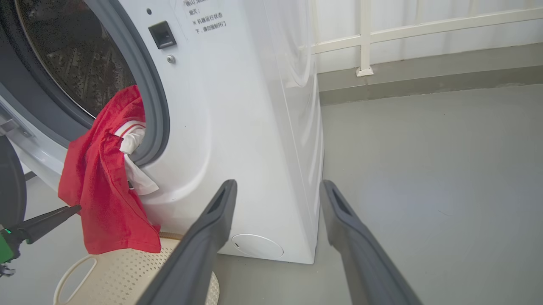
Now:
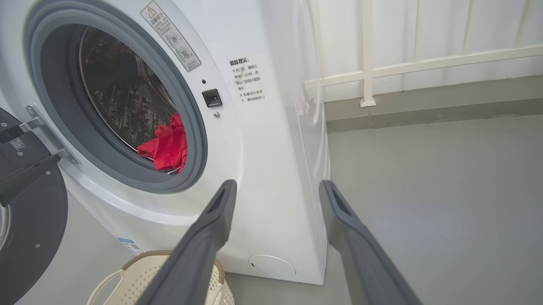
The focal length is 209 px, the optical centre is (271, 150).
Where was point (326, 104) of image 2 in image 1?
[319, 74]
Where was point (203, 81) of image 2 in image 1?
[149, 11]
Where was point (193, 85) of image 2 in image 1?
[137, 19]
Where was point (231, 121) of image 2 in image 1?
[189, 65]
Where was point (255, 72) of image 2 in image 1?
out of view
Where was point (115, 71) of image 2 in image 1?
[74, 31]
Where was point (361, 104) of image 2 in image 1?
[358, 73]
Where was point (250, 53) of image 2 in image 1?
out of view
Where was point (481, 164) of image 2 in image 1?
[484, 135]
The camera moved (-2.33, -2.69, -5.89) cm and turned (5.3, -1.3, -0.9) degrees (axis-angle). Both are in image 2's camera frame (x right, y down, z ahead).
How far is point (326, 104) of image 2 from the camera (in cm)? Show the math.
Match in image 1: (319, 74)
Lens distortion: small
Corrected for the turn = (319, 74) rotated by (-5.3, 1.3, 0.9) degrees = (324, 96)
Parallax in y = 96 - 104 = -8 px, too small to triangulate
Depth ≈ 108.8 cm
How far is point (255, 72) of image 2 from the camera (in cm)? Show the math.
Match in image 1: out of view, so can't triangulate
Depth ≈ 21.8 cm
